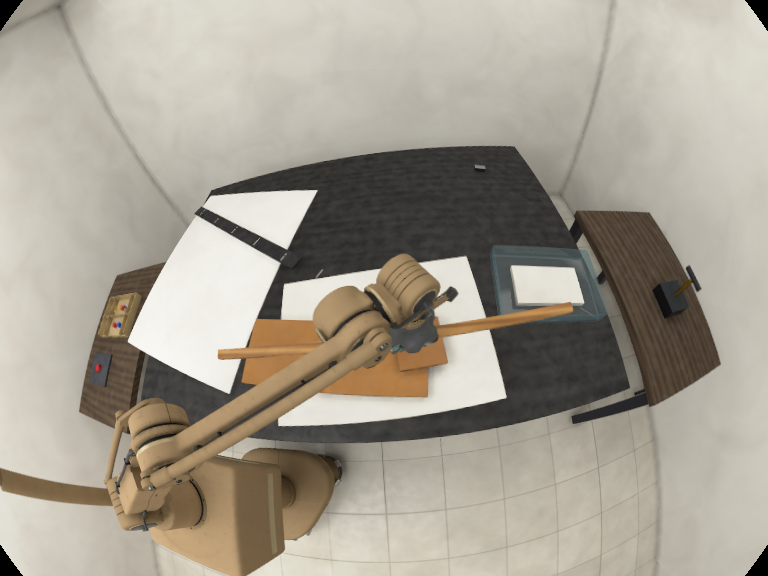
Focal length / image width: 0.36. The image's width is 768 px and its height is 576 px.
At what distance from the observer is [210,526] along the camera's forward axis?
42.2 cm

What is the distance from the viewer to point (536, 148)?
1.679 metres

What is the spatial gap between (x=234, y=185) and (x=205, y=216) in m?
0.259

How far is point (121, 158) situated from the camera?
1219 mm

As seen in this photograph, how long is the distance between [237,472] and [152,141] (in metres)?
2.177

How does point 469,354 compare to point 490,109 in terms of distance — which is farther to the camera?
point 490,109

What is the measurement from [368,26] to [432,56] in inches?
15.60

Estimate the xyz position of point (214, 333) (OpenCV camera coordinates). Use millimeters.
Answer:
(-607, 163, 862)

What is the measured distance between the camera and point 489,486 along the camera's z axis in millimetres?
1084

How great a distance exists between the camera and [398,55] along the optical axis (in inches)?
45.80

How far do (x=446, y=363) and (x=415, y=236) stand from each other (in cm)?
47.6

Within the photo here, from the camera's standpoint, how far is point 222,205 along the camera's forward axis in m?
1.256

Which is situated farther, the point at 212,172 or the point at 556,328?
the point at 212,172

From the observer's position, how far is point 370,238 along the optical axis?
3.294ft

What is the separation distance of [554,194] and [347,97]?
1885 mm

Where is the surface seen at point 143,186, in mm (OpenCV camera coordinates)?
(-1877, -792, 1496)

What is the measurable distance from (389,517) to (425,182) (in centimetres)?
161.5

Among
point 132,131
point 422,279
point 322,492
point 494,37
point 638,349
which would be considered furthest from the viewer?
point 132,131

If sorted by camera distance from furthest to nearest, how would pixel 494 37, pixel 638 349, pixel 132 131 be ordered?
pixel 132 131 > pixel 494 37 > pixel 638 349

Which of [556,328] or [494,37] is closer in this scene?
[556,328]

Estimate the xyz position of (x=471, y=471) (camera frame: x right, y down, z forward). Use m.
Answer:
(0.440, 0.923, 1.142)

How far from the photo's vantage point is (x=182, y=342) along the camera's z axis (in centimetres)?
85.5

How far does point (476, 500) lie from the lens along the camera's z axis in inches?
41.53
